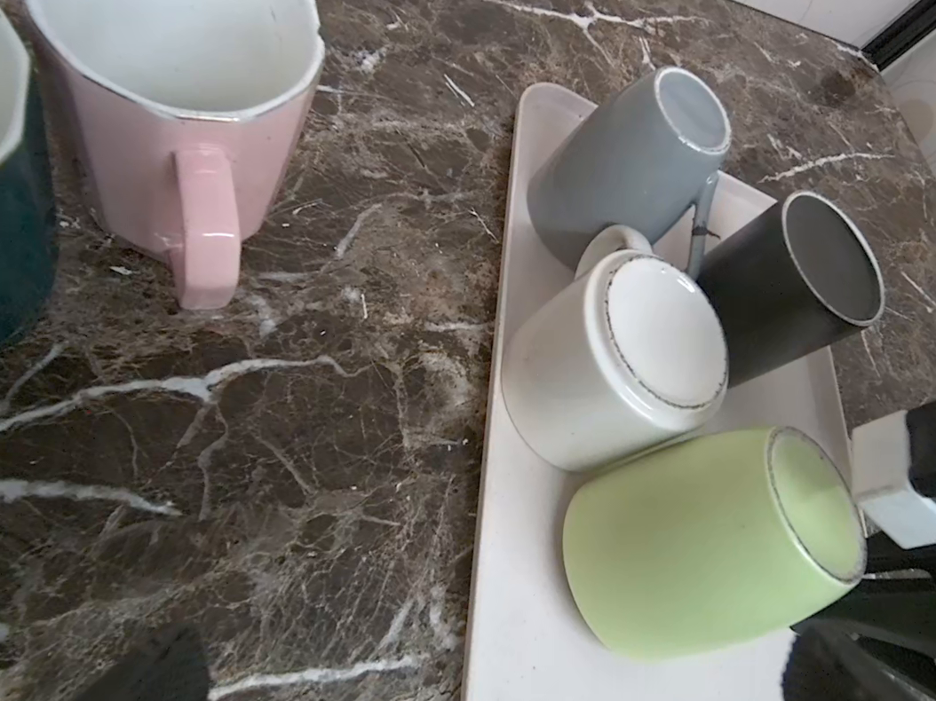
When the white mug @ (610, 367) is moved to the green mug @ (701, 540), is the motion up or down in the image?
A) up B) down
Answer: B) down
In which horizontal direction must the green mug @ (701, 540) be translated to be centred in the frame?
A) right B) left
Answer: B) left
Which horizontal side of the white mug @ (610, 367) does the robot's hand occupy in the photo?
A) right B) left
Answer: B) left
Quick check: if the gripper pushes 30cm straight ahead, do the fingertips go beyond the white mug @ (610, 367)?
A) Yes B) No
Answer: A) Yes
